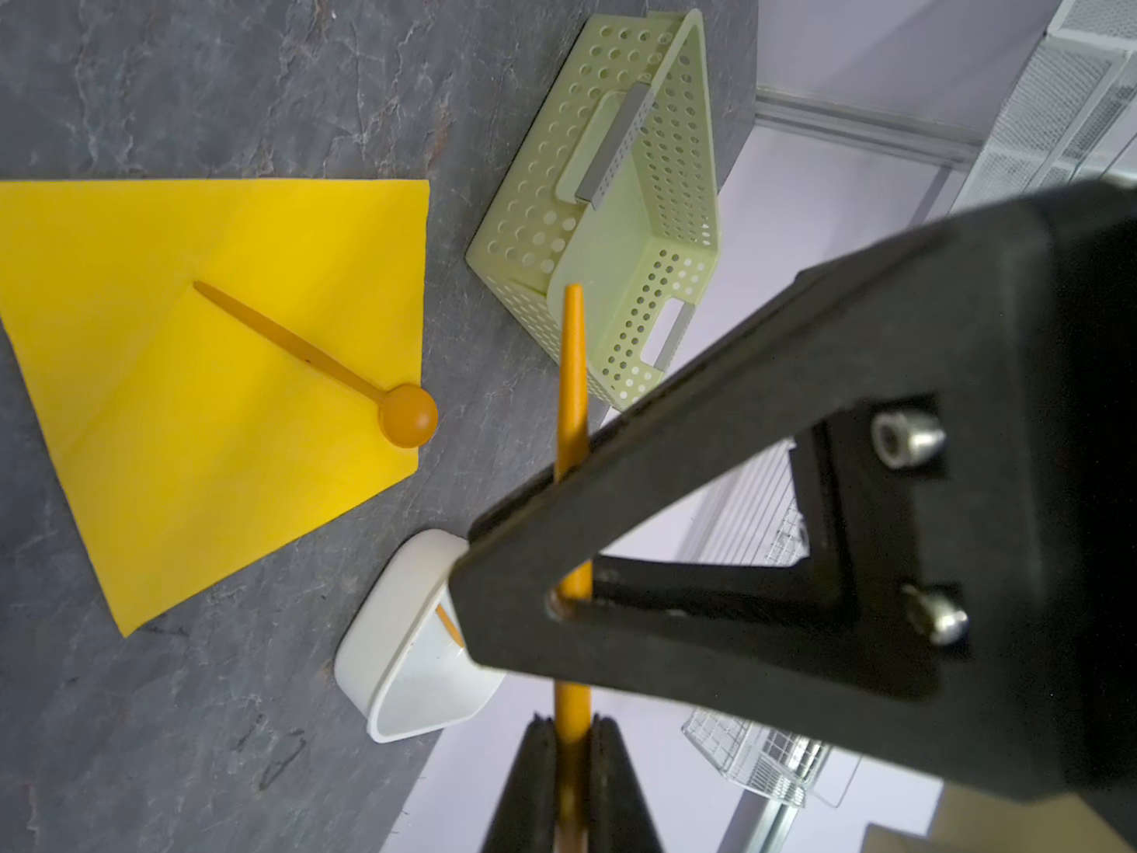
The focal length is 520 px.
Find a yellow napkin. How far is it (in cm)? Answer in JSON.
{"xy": [210, 448], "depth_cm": 26.7}
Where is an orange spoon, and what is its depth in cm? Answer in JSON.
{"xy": [406, 405], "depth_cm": 35.9}
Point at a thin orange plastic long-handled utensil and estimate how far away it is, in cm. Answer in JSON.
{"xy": [571, 697], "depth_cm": 8.5}
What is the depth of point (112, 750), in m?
0.292
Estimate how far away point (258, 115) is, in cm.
22.6
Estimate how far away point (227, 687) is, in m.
0.345
